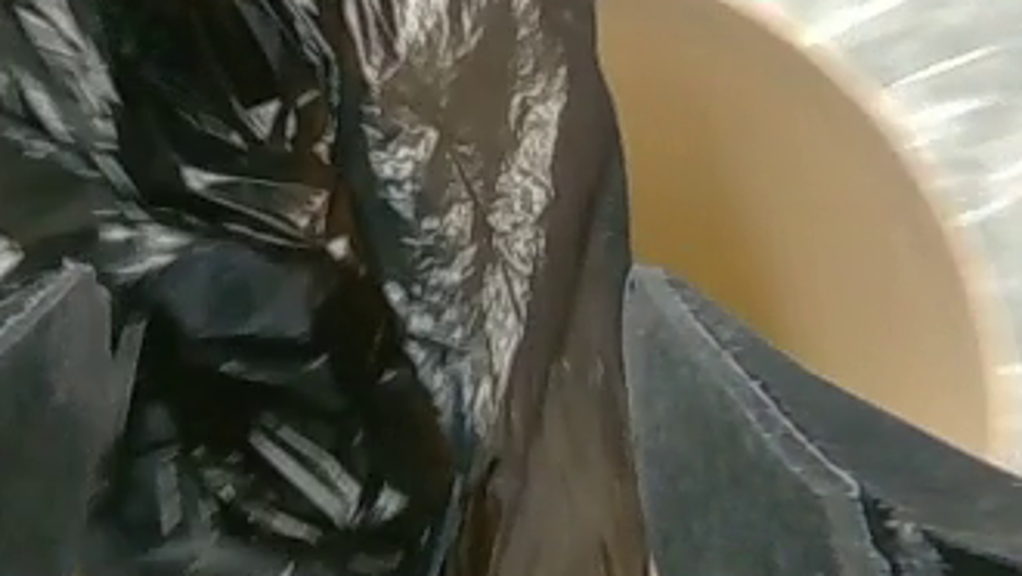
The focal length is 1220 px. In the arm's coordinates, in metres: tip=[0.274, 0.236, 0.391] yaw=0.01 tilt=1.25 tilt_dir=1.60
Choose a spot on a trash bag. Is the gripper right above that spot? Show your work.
Trash bag: pixel (298, 82)
Spot straight below the gripper: (414, 425)
Offset right in the image: about -0.025 m
Offset up in the image: about 0.073 m
Image right, in the arm's axes = (cos(yaw), sin(yaw)) = (cos(0.01), sin(0.01)) = (1.000, 0.010)
Image up, in the arm's axes = (-sin(yaw), cos(yaw)) = (-0.010, 1.000)
Move = offset right * image right + offset up * image up = -0.025 * (1.000, 0.010) + 0.073 * (-0.010, 1.000) = (-0.026, 0.073) m
Goal = tip + move = (0.274, 0.236) + (-0.026, 0.073) = (0.248, 0.309) m
Length of the move = sqrt((-0.026)^2 + 0.073^2) = 0.077 m
Lined up (within 0.02 m)? 0.077 >= 0.02, so no
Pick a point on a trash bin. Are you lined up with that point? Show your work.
Trash bin: pixel (778, 190)
Spot straight below the gripper: (414, 425)
Offset right in the image: about 0.099 m
Offset up in the image: about 0.078 m
Image right, in the arm's axes = (cos(yaw), sin(yaw)) = (cos(0.01), sin(0.01)) = (1.000, 0.010)
Image up, in the arm's axes = (-sin(yaw), cos(yaw)) = (-0.010, 1.000)
Move = offset right * image right + offset up * image up = 0.099 * (1.000, 0.010) + 0.078 * (-0.010, 1.000) = (0.098, 0.079) m
Goal = tip + move = (0.274, 0.236) + (0.098, 0.079) = (0.372, 0.315) m
Length of the move = sqrt(0.098^2 + 0.079^2) = 0.126 m
Lined up (within 0.02 m)? 0.126 >= 0.02, so no
